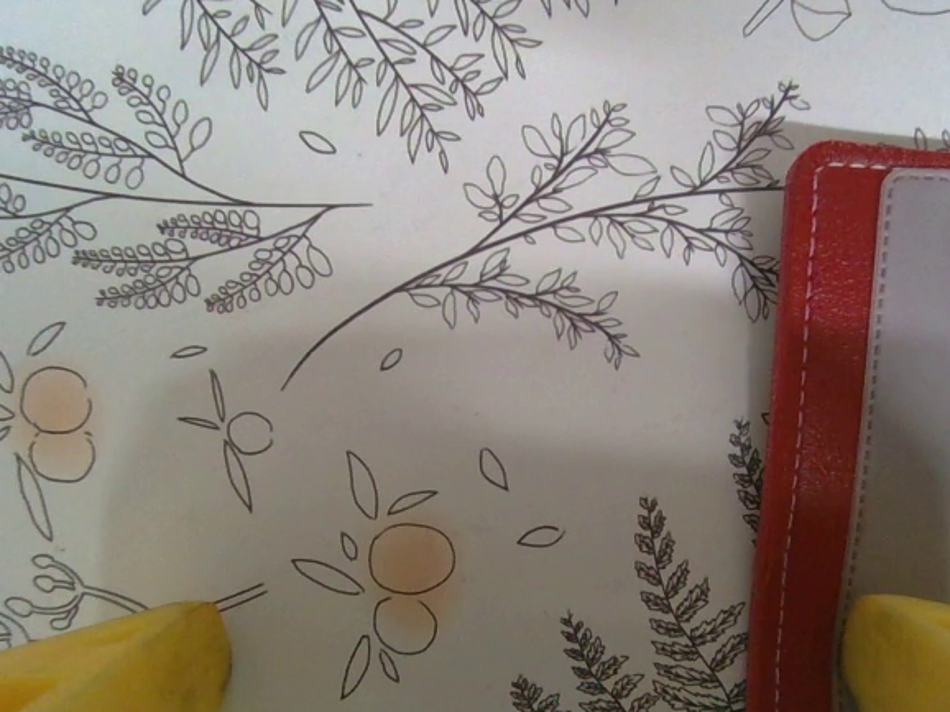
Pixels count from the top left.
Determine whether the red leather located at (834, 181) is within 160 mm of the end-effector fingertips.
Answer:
Yes.
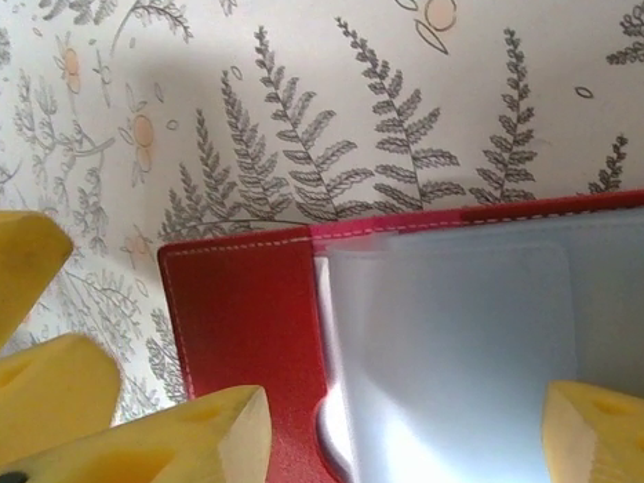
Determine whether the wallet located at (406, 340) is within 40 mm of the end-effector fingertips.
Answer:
Yes.
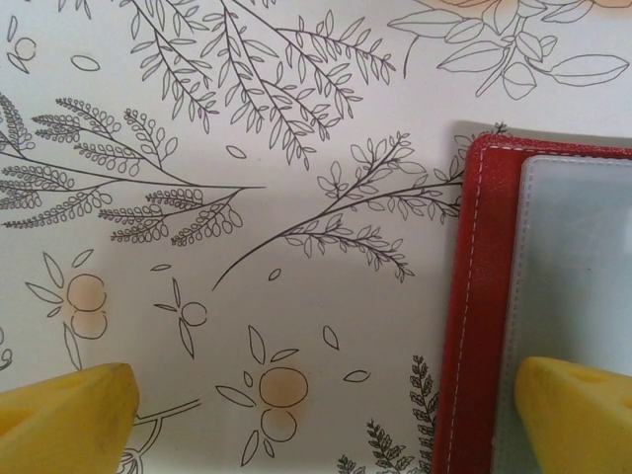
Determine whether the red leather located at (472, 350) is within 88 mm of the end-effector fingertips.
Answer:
Yes.
